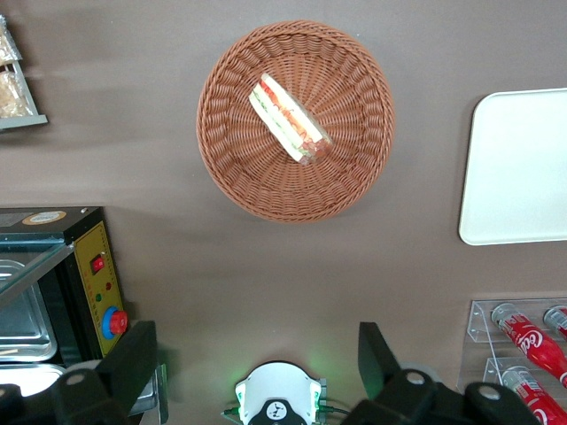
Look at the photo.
Q1. Find the depth of the reddish-brown wicker basket @ (230, 159). Answer in mm. Leave out the unit.
A1. 560

Q2. Compared with the black control box @ (97, 283), is the sandwich @ (288, 119) closer to the camera?
A2. yep

Q3. From the camera's point of view, which is nearer: the surface at (365, 303) or the cream tray @ (518, 168)?
A3. cream tray @ (518, 168)

